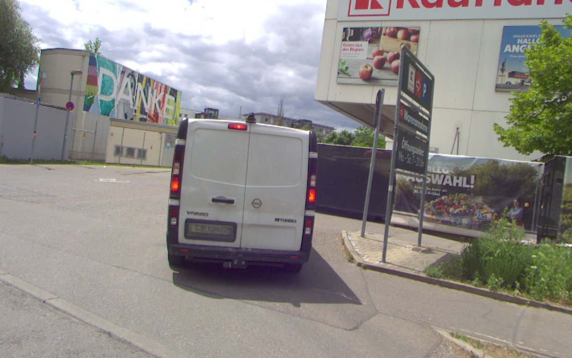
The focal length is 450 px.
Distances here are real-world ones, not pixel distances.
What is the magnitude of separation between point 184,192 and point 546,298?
4808mm

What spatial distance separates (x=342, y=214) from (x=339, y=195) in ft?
2.05

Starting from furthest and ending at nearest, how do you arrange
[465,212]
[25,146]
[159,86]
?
1. [159,86]
2. [25,146]
3. [465,212]

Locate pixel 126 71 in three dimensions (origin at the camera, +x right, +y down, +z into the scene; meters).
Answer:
(-18.22, -11.75, 51.76)

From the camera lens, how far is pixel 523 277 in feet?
20.8

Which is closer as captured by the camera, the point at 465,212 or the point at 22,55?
the point at 465,212

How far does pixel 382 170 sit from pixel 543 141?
4.38 m

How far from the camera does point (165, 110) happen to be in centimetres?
6193

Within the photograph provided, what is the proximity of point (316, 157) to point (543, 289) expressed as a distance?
3460 mm

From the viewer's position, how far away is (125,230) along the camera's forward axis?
26.7 ft

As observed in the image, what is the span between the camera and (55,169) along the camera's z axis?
723 inches

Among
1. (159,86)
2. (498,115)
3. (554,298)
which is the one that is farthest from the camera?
(159,86)

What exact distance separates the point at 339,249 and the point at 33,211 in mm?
6154

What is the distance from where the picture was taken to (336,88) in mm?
21184

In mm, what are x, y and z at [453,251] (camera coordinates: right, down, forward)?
(3285, 1370, 8866)

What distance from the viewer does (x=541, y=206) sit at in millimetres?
10493

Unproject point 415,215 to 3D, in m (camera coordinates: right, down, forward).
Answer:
(3.41, 0.93, 11.92)

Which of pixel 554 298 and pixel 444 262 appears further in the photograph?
pixel 444 262

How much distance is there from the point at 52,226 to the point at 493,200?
31.6ft

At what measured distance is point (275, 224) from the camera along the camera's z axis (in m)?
5.49

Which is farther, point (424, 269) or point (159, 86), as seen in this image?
point (159, 86)

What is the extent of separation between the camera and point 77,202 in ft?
35.2

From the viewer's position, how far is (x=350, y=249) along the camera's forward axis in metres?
8.03
